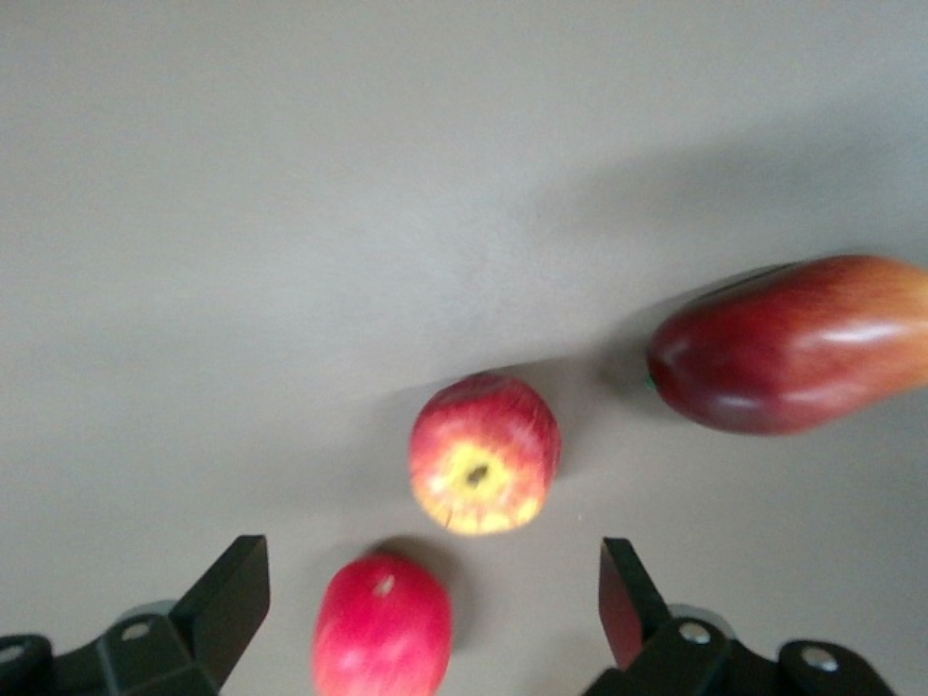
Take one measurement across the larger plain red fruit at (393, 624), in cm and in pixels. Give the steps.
Physical span ≈ 6.9 cm
Edges: (315, 624), (451, 624)
Span in the image = 451 - 315 = 136 px
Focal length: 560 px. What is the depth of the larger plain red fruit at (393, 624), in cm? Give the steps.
Depth = focal length · physical span / span in the image = 560 · 6.9 / 136 = 28.4 cm
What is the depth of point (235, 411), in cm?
32.7
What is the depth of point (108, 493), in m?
0.360
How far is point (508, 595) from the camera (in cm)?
31.9
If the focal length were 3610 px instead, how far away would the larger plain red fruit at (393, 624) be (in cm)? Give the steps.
Depth = focal length · physical span / span in the image = 3610 · 6.9 / 136 = 183.2 cm
